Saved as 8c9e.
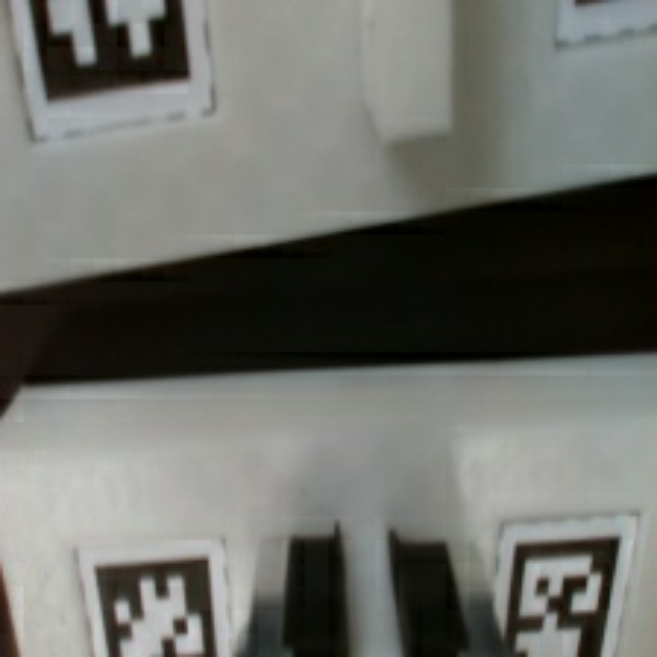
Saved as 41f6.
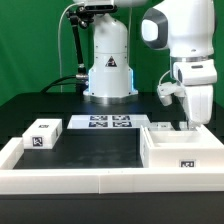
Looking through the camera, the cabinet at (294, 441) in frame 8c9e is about 7.0 cm away.
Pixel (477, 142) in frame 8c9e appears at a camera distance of 6.9 cm.
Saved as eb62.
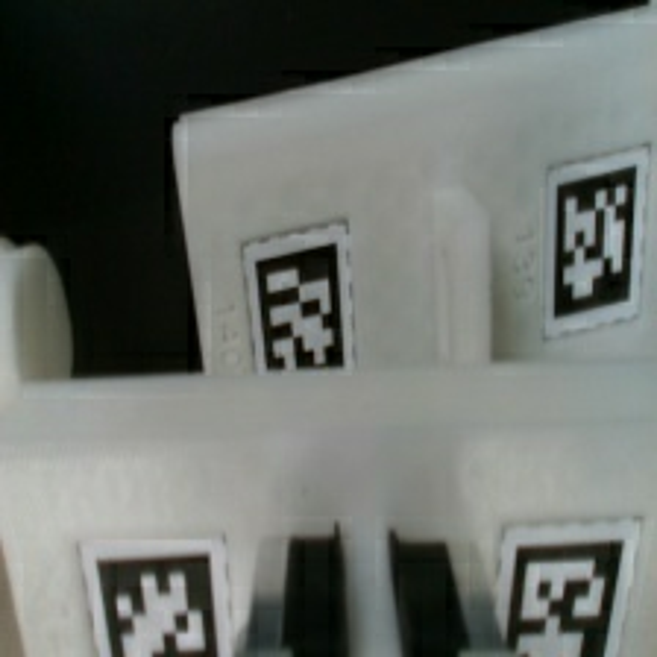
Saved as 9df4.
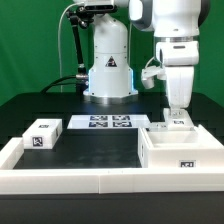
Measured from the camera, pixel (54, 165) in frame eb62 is 11.5 cm away.
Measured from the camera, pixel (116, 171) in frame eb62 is 11.7 cm away.
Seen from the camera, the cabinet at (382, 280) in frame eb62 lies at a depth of 11.5 cm.
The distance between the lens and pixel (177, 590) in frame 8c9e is 7.6 cm.
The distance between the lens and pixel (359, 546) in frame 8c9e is 7.5 cm.
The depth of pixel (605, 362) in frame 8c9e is 9.0 cm.
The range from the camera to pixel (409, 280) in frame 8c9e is 8.5 cm.
